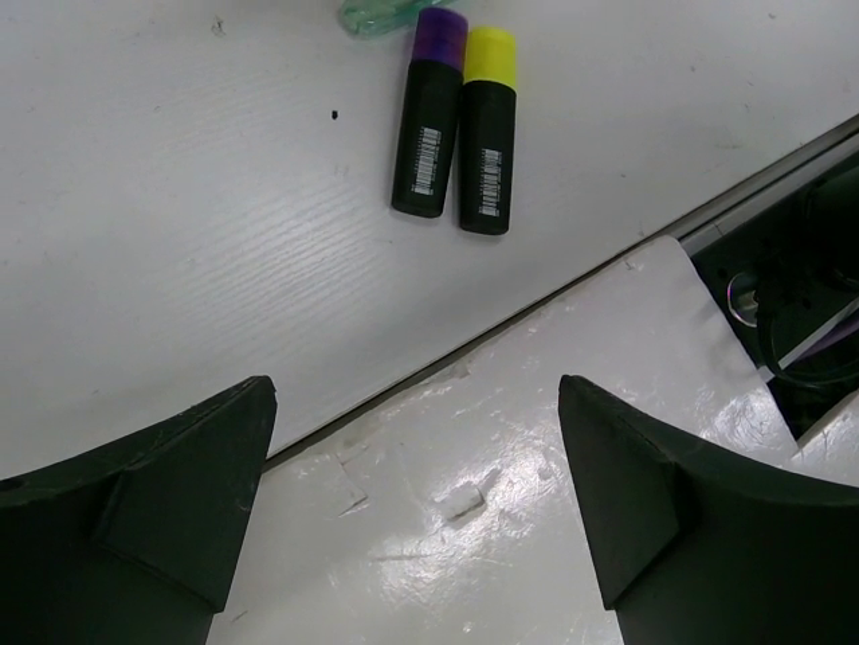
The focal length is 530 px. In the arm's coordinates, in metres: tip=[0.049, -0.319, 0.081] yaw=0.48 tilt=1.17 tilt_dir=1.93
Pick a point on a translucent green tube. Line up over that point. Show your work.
Translucent green tube: at (377, 23)
Where the gripper would land: (370, 413)
Error right in the picture ≈ -0.004 m
Error up in the picture ≈ 0.187 m
Picture right, in the arm's axes = (cos(yaw), sin(yaw)) = (cos(0.48), sin(0.48)) = (0.887, 0.462)
Picture up, in the arm's axes = (-sin(yaw), cos(yaw)) = (-0.462, 0.887)
Move = error right · picture right + error up · picture up = -0.004 · (0.887, 0.462) + 0.187 · (-0.462, 0.887) = (-0.090, 0.164) m
New position = tip + move = (0.049, -0.319) + (-0.090, 0.164) = (-0.041, -0.155) m
Distance to move = √((-0.090)² + 0.164²) = 0.187 m
Lined up already (within 0.02 m)? 0.187 ≥ 0.02, so no
